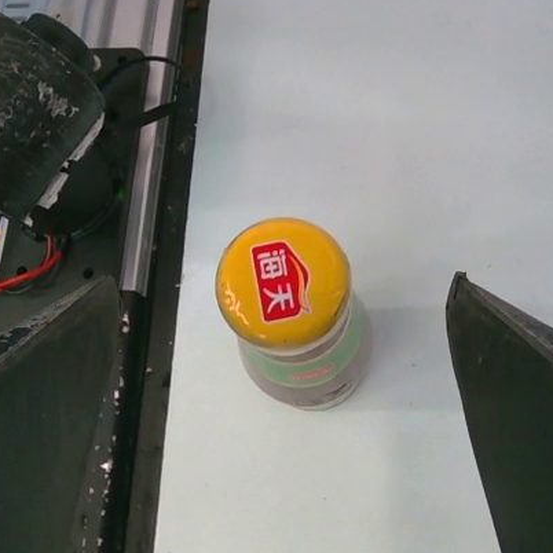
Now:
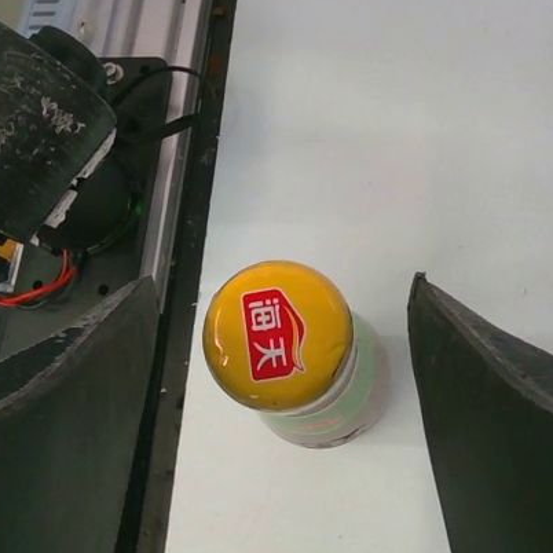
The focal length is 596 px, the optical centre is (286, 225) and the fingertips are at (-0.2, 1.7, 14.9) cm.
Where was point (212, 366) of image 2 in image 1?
[224, 312]
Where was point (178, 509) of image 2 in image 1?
[166, 484]
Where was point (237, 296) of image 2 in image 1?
[246, 249]
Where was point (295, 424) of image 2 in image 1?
[294, 372]
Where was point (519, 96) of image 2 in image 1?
[480, 83]
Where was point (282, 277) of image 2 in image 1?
[287, 231]
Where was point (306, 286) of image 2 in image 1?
[309, 238]
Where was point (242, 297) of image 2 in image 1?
[251, 250]
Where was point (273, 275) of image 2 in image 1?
[278, 230]
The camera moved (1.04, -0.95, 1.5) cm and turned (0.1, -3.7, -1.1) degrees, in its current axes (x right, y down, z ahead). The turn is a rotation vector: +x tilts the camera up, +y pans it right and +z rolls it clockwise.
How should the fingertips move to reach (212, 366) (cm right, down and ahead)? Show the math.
Same point in image 1: (224, 312)
Lens distortion: small
With the camera's turn undone = (224, 312) rotated by (-0.1, 3.7, 1.1) degrees = (261, 312)
Disparity in y = 312 - 366 = -54 px
Pixels from centre = 312 - 225 = 87 px
Depth = (focal length * move down - pixels from centre * move ahead) / disparity = (596 * (-0.95) - 87 * 1.5) / (-54) = (-566.2 - 130.5) / (-54) = -696.7 / (-54) = 12.9 cm
Right of the camera = (x - centre x) * depth / focal length = (212 - 286) * 12.9 / 596 = -1.6 cm
Down from the camera = (y - centre y) * depth / focal length = (366 - 225) * 12.9 / 596 = 3.1 cm
From the fingertips = (right, down, depth) - fingertips = (-1.6, 3.1, 12.9) - (-0.2, 1.7, 14.9) = (-1.4, 1.4, -2.0) cm
Between the fingers? yes
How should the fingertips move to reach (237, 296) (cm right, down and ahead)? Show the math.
Same point in image 1: (246, 249)
Lens distortion: small
With the camera's turn undone = (246, 249) rotated by (-0.1, 3.7, 1.1) degrees = (284, 250)
Disparity in x = 284 - 237 = 47 px
Pixels from centre = 284 - 286 = -2 px
Depth = (focal length * move right - pixels from centre * move ahead) / disparity = (596 * 1.04 - (-2) * 1.5) / 47 = (619.84 - (-3)) / 47 = 622.84 / 47 = 13.3 cm
Right of the camera = (x - centre x) * depth / focal length = (237 - 286) * 13.3 / 596 = -1.1 cm
Down from the camera = (y - centre y) * depth / focal length = (296 - 225) * 13.3 / 596 = 1.6 cm
From the fingertips = (right, down, depth) - fingertips = (-1.1, 1.6, 13.3) - (-0.2, 1.7, 14.9) = (-0.9, -0.1, -1.6) cm
Between the fingers? maybe
